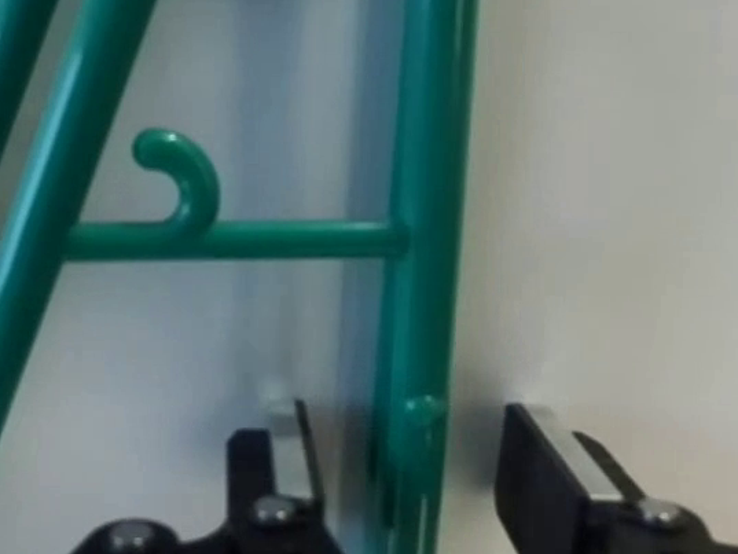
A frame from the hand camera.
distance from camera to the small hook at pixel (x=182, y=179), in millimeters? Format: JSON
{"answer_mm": 146}
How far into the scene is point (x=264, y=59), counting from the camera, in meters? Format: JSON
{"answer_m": 0.150}
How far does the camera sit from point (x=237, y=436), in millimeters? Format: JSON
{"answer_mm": 149}
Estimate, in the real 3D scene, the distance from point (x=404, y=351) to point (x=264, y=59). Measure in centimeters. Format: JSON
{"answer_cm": 5.2}
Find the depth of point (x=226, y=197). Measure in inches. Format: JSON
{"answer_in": 6.0}
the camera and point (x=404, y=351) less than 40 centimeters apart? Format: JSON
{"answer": true}
